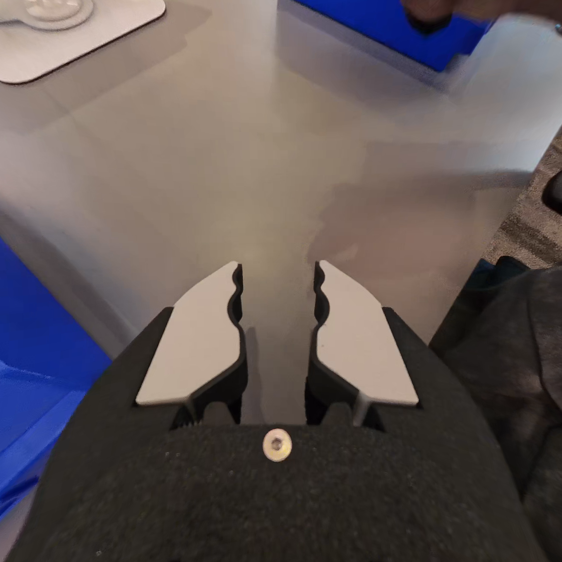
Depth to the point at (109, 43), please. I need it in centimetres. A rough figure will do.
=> About 29 cm.
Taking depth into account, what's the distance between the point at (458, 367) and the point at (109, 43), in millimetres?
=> About 532 mm.
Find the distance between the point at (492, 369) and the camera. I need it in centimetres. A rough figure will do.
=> About 20 cm.
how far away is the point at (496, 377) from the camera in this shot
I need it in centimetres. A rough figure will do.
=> About 20 cm.
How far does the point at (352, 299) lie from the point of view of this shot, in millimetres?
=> About 96 mm.
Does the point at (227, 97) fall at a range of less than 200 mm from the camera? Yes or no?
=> No.
